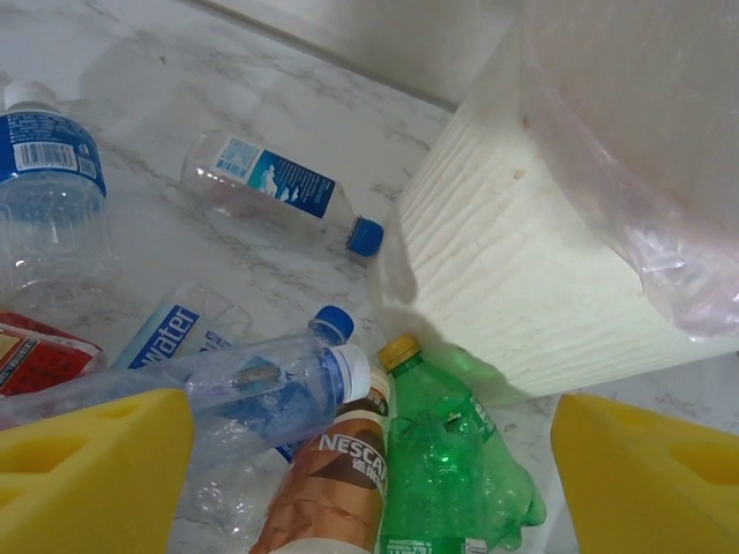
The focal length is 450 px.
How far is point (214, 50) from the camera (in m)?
0.45
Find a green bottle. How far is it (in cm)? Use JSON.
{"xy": [424, 387], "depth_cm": 33.1}
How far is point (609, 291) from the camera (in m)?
0.21
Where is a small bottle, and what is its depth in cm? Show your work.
Pixel: (247, 181)
Edges: (187, 156), (379, 246)
Apparent span = √((379 − 187)² + (246 − 156)²) = 212 px
True span ≈ 16.3 cm
Depth = focal length × true span ÷ apparent span = 450 × 16.3 ÷ 212 = 34.6 cm
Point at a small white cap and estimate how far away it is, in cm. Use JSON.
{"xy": [21, 91], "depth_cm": 29.6}
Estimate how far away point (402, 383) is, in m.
0.33
